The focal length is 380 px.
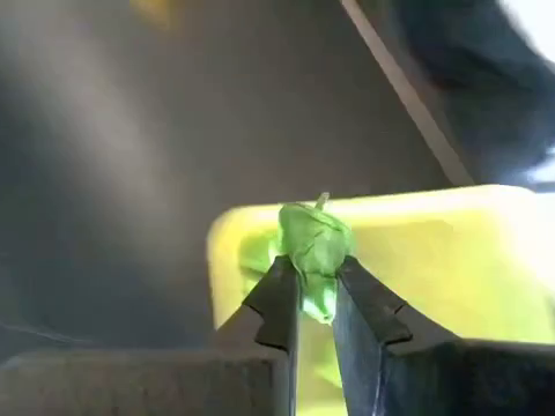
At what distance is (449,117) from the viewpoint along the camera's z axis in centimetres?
28.4

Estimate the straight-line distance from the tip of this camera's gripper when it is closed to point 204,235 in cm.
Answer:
14.0

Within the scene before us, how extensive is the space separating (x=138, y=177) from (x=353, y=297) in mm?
193

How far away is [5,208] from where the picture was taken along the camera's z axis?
22.0 centimetres

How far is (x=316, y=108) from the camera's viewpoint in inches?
10.47

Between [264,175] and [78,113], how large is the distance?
0.408 feet

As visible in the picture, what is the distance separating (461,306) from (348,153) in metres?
0.124

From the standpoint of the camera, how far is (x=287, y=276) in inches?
3.50

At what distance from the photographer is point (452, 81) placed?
29.0 centimetres

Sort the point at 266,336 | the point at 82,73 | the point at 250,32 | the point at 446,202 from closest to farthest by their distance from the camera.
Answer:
the point at 266,336 < the point at 446,202 < the point at 82,73 < the point at 250,32

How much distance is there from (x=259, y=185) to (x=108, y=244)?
10.0cm

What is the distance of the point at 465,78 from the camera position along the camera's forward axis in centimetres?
29.3

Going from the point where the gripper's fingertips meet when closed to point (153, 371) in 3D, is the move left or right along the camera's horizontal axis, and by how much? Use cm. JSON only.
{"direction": "left", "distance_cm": 2.2}

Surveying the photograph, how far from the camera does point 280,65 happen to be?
26.8 cm

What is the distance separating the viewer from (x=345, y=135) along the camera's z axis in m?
0.266

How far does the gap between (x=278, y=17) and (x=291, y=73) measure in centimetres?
4.5

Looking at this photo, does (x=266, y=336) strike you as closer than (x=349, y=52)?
Yes

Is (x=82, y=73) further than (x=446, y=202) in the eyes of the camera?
Yes

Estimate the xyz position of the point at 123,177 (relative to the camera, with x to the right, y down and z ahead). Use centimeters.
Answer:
(-9.7, -1.9, 23.5)

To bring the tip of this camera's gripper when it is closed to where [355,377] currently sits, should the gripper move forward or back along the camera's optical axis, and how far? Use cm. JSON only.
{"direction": "back", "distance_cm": 3.2}

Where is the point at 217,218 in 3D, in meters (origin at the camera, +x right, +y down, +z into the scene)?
(-0.038, 0.007, 0.240)

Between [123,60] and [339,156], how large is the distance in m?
0.159

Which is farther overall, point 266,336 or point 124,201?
point 124,201

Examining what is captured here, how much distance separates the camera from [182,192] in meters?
0.239

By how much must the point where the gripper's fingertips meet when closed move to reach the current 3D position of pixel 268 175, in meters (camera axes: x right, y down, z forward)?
(-0.017, -0.042, 0.142)

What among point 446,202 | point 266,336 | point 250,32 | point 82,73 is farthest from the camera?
point 250,32

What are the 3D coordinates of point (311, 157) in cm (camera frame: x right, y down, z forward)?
(2.3, -3.5, 25.8)
